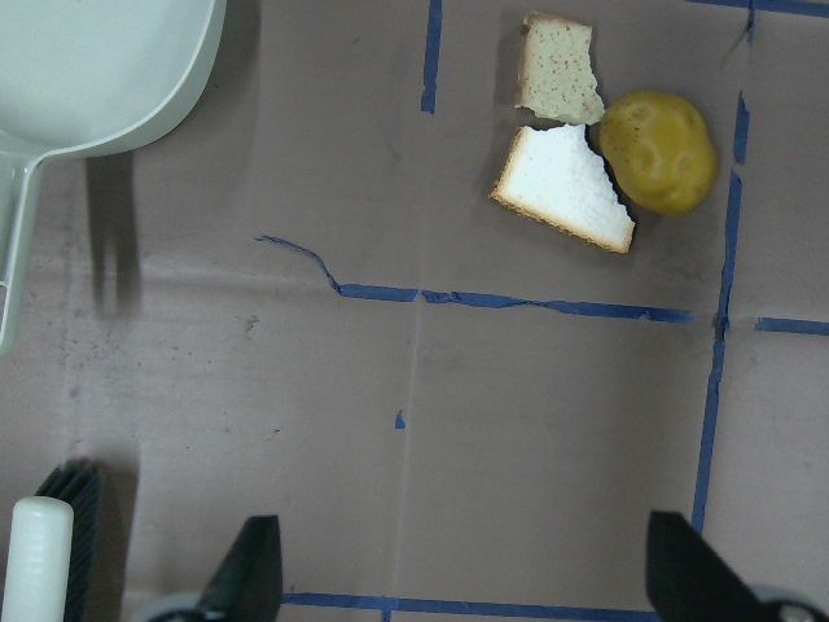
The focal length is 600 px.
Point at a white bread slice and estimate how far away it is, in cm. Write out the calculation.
Location: (553, 182)
Edges: (557, 227), (589, 148)
Size in pixels = √((589 − 557)² + (227 − 148)²) = 85 px
Actual size ≈ 6.1 cm
Distance = focal length × actual size / size in pixels = 600 × 6.1 / 85 = 43.1 cm
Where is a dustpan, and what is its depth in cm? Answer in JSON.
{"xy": [101, 77], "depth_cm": 42.9}
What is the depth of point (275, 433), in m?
0.453
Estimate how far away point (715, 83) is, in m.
0.449
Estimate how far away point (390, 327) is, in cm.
45.1
